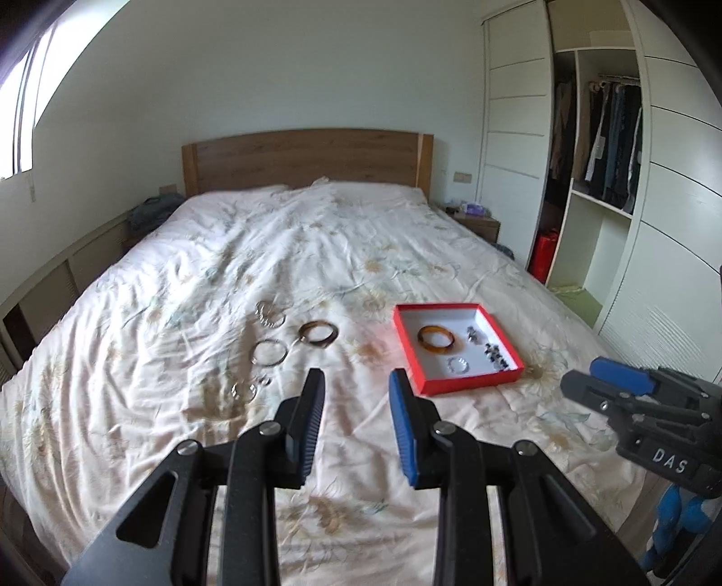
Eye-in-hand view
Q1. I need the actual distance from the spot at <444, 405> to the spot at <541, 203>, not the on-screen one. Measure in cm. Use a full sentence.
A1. The estimated distance from the spot at <541, 203> to the spot at <444, 405> is 165.5 cm.

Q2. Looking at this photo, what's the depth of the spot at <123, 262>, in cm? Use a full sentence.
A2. Along the camera's viewing axis, the spot at <123, 262> is 89.1 cm out.

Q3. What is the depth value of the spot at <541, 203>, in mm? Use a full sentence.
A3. In this image, the depth of the spot at <541, 203> is roughly 1406 mm.

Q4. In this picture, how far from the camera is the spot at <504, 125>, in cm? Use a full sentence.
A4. From the viewpoint of this photo, the spot at <504, 125> is 156.2 cm away.

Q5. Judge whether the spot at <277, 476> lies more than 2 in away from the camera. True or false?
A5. true

